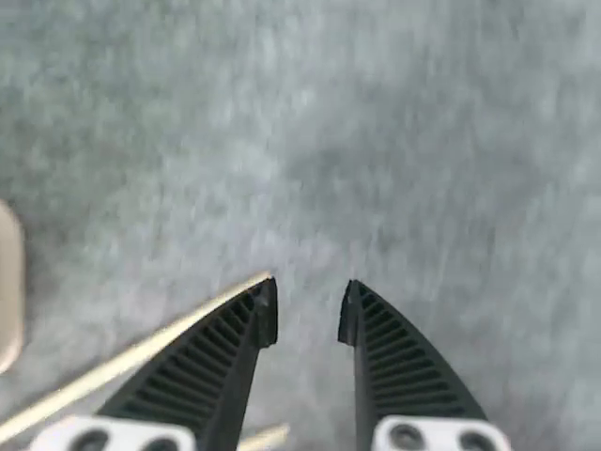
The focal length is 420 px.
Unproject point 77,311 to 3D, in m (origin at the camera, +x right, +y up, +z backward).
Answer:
(-0.088, -0.032, -0.161)

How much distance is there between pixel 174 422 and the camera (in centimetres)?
7.9

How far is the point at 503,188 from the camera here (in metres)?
0.160

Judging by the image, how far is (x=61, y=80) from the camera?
0.147 m

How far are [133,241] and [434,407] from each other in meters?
0.120

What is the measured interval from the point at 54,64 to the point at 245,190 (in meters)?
0.078

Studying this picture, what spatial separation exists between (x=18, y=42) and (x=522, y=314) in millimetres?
210

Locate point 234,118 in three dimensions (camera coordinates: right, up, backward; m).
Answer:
(-0.027, 0.038, -0.152)

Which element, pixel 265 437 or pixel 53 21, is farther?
pixel 265 437

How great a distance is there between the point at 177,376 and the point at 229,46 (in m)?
0.111

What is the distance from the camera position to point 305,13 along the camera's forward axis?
0.484ft

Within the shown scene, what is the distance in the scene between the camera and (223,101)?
151 millimetres

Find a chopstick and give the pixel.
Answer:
[142,355]

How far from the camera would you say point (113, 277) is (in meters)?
0.160

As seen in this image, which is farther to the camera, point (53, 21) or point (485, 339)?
point (485, 339)

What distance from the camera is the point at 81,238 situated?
157mm

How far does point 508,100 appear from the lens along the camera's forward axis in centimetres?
15.5

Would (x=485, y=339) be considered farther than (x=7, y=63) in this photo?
Yes
